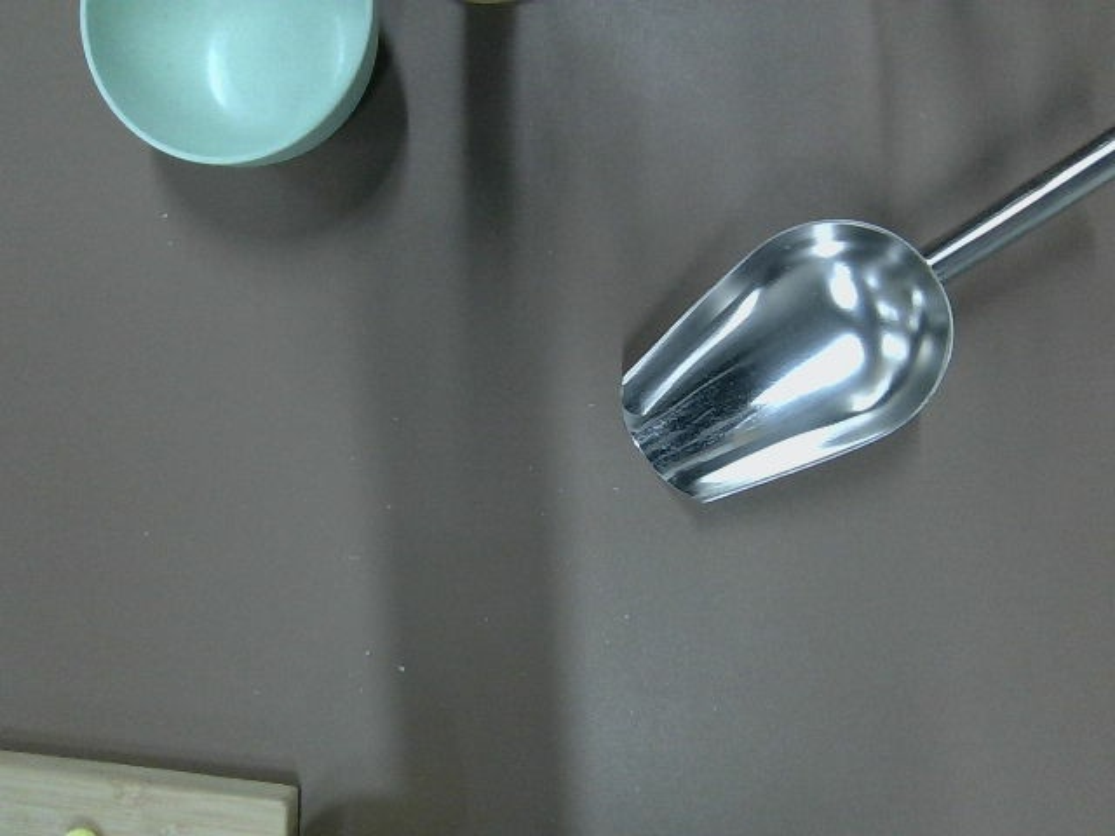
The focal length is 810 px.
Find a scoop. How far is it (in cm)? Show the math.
Location: (814, 349)
Endpoints: (848, 221), (921, 409)
Span in pixels = √((921 − 848)² + (409 − 221)²) = 202 px
Actual span ≈ 8.6 cm
Depth = focal length × actual span / span in pixels = 810 × 8.6 / 202 = 34.5 cm
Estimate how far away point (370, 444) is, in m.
0.408
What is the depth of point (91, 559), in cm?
42.8
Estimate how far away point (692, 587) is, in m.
0.393
